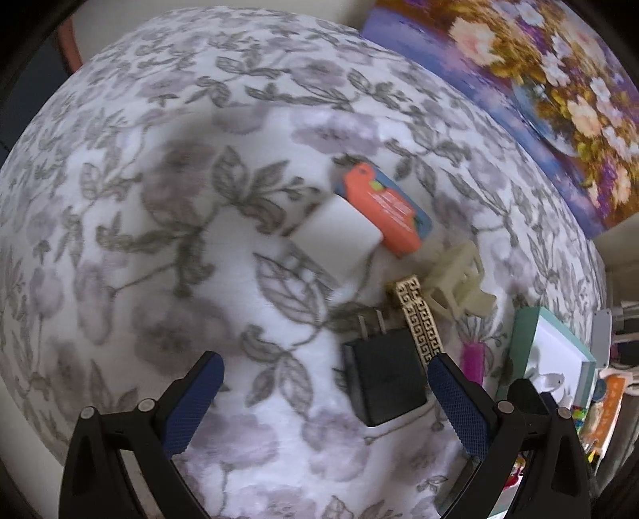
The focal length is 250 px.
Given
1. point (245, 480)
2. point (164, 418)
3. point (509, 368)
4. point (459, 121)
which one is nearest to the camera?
point (164, 418)

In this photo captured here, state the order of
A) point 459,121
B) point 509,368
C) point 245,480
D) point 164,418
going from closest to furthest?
point 164,418 < point 245,480 < point 509,368 < point 459,121

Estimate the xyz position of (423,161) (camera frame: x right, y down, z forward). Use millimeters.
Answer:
(90, -108, 189)

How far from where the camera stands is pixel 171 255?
138 millimetres

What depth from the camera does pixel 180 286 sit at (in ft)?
0.449

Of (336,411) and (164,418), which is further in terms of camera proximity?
(336,411)

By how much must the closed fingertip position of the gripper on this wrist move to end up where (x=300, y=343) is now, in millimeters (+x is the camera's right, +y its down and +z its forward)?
(-14, 4, 16)

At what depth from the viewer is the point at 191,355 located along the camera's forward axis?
13.2 cm

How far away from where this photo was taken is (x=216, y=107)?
0.162 metres

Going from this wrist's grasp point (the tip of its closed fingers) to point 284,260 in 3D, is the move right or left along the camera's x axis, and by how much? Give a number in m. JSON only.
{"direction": "left", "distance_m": 0.024}

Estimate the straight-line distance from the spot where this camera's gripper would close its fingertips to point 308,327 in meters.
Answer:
0.022

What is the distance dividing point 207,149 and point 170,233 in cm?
7.2

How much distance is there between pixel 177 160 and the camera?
14.7cm

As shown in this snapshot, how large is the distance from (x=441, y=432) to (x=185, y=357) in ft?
0.654

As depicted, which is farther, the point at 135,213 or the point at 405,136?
the point at 405,136

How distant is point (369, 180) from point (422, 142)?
0.311ft

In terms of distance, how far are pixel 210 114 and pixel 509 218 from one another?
0.311m

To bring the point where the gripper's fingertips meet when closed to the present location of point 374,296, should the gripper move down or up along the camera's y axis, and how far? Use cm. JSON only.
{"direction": "up", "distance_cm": 2.4}

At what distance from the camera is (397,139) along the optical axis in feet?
0.616

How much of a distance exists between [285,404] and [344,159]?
18.2 cm

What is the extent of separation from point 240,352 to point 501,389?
22.4 centimetres

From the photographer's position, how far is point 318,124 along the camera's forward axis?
17.1cm

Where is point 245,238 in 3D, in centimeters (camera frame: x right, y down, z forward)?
(-5.0, -2.7, 15.0)

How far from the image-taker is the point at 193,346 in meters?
0.133

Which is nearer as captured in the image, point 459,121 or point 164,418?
point 164,418

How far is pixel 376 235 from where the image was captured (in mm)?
141

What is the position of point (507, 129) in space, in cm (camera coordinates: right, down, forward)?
(29.0, -23.8, 24.8)
